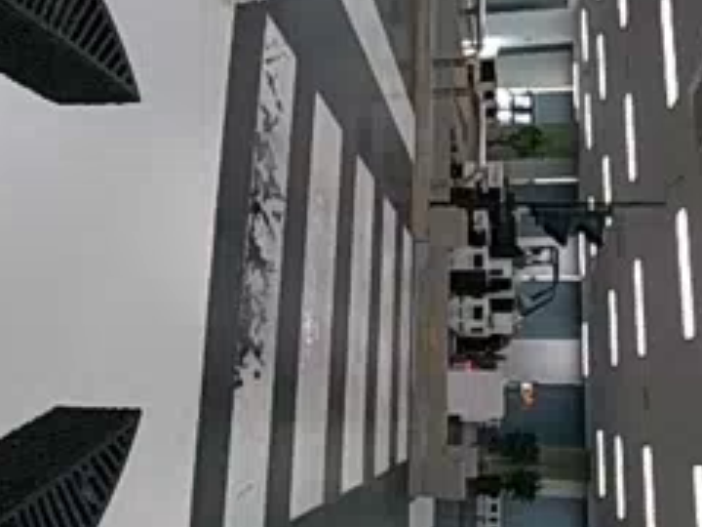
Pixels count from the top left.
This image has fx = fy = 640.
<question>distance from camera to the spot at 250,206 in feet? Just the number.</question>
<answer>8.7</answer>
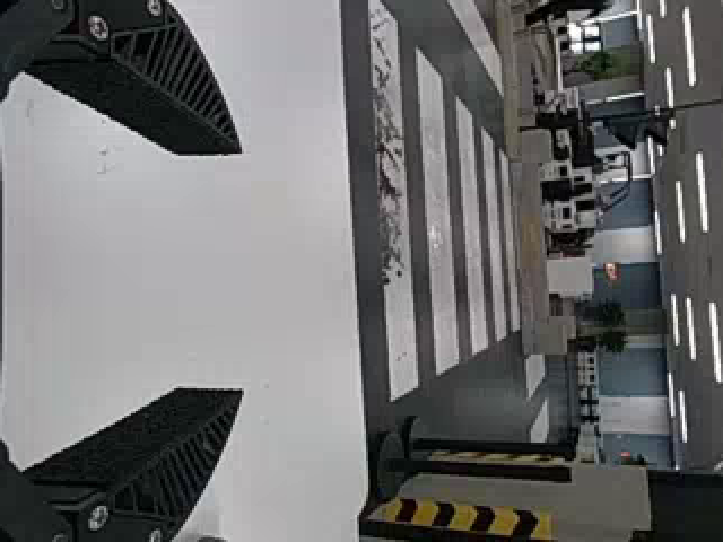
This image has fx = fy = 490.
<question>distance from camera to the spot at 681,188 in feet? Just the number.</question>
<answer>29.1</answer>
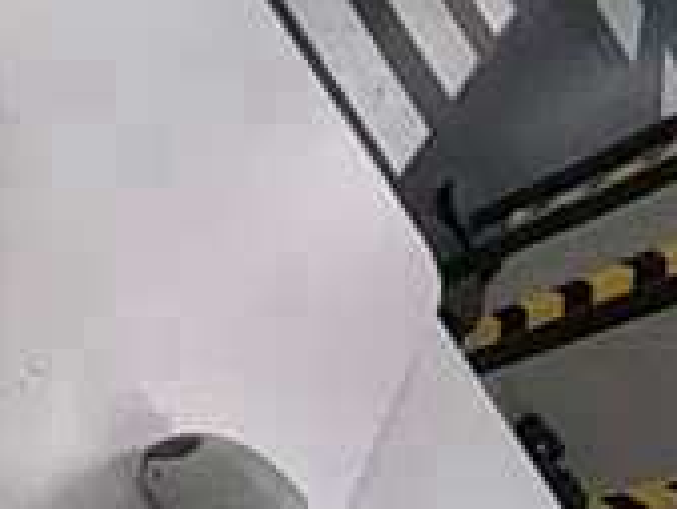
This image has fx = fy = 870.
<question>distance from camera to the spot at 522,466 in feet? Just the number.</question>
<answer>2.5</answer>
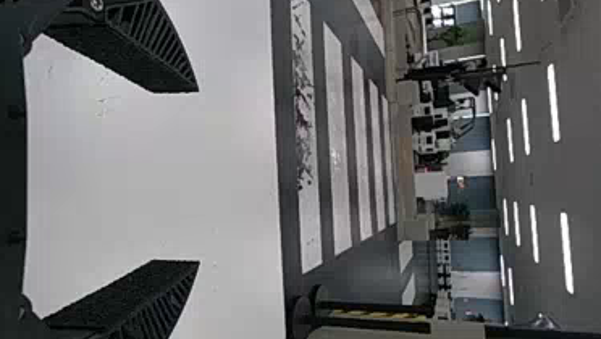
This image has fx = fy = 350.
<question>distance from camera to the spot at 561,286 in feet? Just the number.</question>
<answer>18.5</answer>
